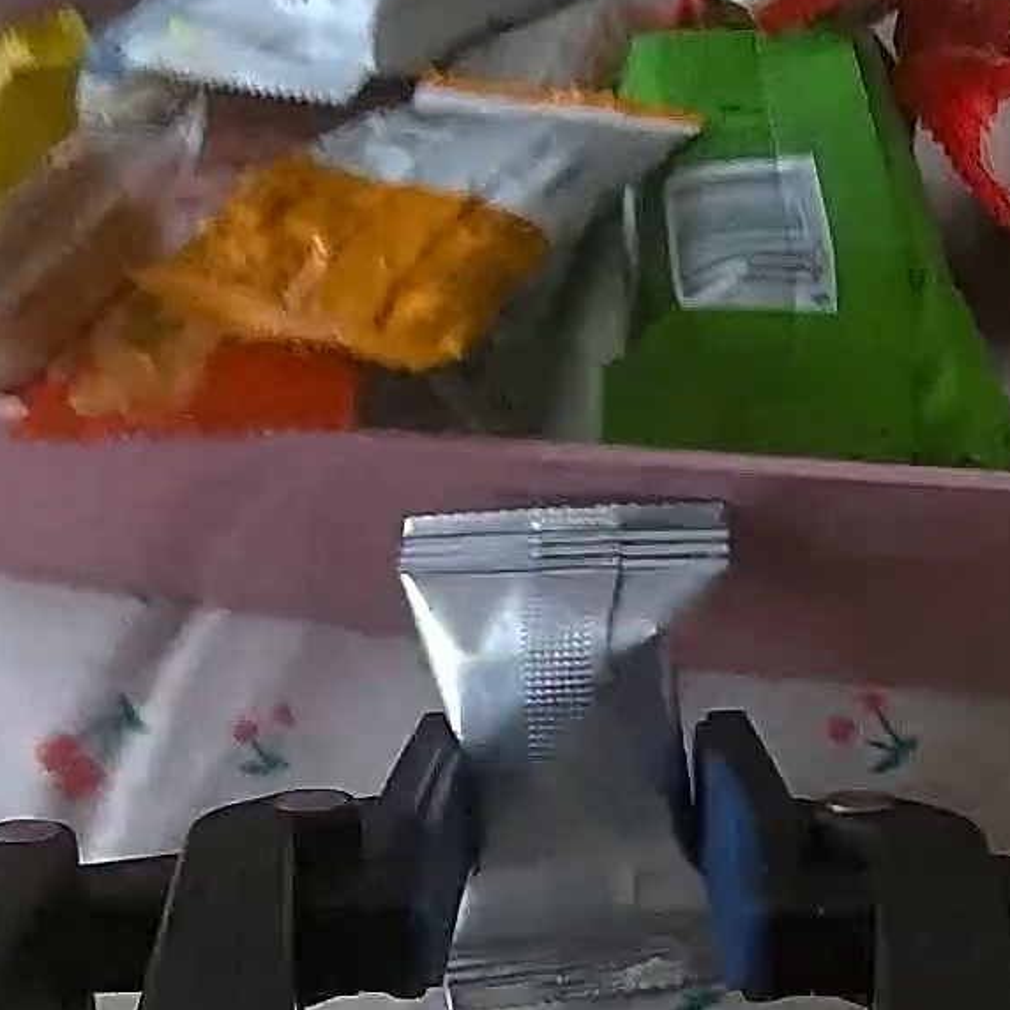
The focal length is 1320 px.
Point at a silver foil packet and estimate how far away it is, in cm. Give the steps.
Pixel: (565, 675)
Opposite edges: (561, 507), (593, 997)
Span in the image = sqrt((593 - 561)**2 + (997 - 507)**2) = 491 px
Physical span ~ 5.1 cm
Depth = focal length * physical span / span in the image = 1320 * 5.1 / 491 = 13.7 cm
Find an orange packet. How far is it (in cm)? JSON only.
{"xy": [336, 258], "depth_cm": 16.4}
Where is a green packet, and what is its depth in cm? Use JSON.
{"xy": [798, 253], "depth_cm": 16.8}
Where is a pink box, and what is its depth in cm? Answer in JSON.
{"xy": [306, 523], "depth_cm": 17.7}
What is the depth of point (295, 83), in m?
0.225
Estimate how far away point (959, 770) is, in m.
0.167
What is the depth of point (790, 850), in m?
0.093
